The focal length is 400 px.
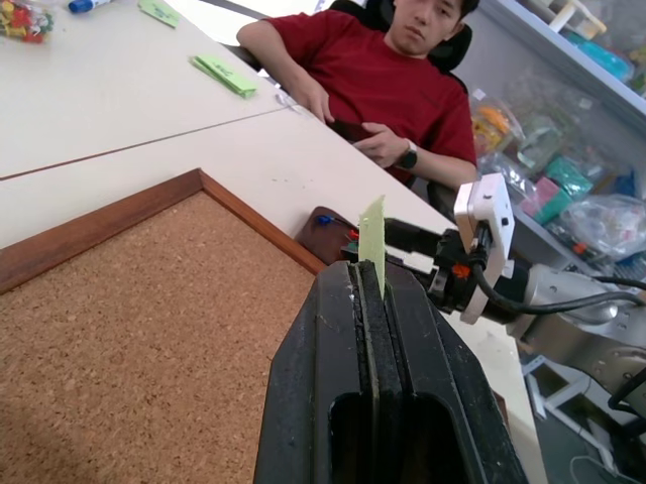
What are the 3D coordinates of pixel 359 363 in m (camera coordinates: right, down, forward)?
(0.006, 0.019, 0.063)

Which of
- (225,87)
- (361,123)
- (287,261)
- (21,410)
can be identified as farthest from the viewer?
(361,123)

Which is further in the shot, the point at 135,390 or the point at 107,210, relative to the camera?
the point at 107,210

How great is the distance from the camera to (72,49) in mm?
360

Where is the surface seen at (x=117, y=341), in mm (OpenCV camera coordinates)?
(-91, 43, 174)

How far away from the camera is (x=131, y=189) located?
0.871ft

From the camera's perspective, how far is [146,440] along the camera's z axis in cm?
15.2

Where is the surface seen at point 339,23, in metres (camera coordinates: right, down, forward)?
(0.039, -0.516, 0.924)

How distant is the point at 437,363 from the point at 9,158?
26.5 cm

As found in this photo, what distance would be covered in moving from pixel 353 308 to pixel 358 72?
3.075 feet

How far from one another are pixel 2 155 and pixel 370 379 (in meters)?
0.26

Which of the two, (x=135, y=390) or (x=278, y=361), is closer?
(x=278, y=361)

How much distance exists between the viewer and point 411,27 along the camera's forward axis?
86.7 cm

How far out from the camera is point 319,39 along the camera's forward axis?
3.023 ft

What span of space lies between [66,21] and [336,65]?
2.078 feet

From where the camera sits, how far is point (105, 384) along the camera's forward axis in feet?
0.52

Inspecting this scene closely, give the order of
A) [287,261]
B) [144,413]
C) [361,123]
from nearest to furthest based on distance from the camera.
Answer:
1. [144,413]
2. [287,261]
3. [361,123]

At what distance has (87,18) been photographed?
16.71 inches

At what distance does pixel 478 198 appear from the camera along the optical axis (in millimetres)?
259

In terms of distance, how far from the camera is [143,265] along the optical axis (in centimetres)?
21.3

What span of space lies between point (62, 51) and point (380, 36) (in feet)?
2.44

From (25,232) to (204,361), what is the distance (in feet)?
0.36
